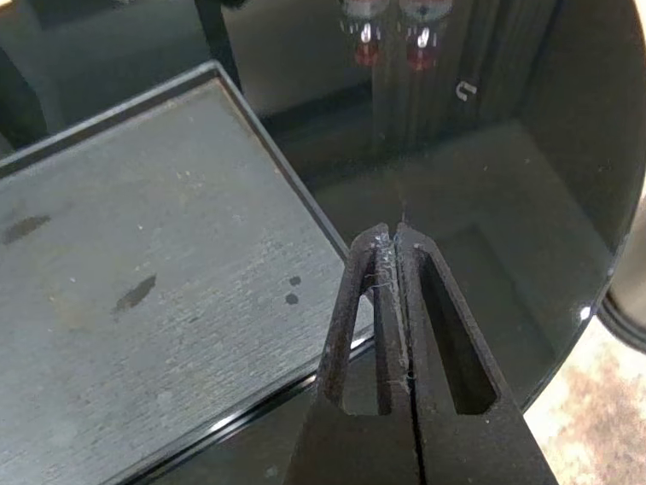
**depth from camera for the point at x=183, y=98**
43.3 centimeters

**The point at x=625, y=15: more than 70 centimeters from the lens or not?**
no

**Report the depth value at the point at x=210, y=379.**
33.1 centimeters

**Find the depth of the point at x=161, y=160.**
40.7 centimeters

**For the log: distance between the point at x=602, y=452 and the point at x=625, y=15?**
53.8 centimeters

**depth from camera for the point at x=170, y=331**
34.6 centimeters

